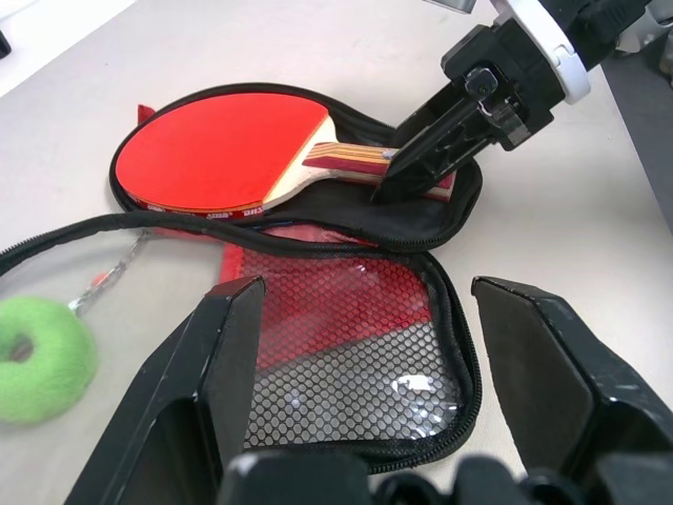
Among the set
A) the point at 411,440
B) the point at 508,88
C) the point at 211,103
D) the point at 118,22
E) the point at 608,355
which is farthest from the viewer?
the point at 118,22

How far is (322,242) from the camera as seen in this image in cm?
21.7

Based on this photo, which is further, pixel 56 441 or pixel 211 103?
pixel 211 103

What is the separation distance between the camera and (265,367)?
18.3 cm

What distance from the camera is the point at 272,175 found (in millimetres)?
262

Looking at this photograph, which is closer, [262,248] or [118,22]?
[262,248]

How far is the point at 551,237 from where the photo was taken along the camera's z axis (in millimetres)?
231

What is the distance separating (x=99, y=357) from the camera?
19.8 centimetres

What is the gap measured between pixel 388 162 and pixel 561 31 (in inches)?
4.22

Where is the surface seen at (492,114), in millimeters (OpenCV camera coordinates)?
(75, -67, 198)

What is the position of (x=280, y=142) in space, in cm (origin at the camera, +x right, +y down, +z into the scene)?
(-3.9, -7.7, 28.5)

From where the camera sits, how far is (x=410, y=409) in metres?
0.168

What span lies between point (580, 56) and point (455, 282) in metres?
0.119

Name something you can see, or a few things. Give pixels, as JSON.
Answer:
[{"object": "table tennis paddle", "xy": [226, 147]}]

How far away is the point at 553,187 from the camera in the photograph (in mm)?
257

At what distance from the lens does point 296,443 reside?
0.162 metres

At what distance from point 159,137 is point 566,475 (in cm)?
30.5

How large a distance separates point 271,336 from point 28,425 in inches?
4.36
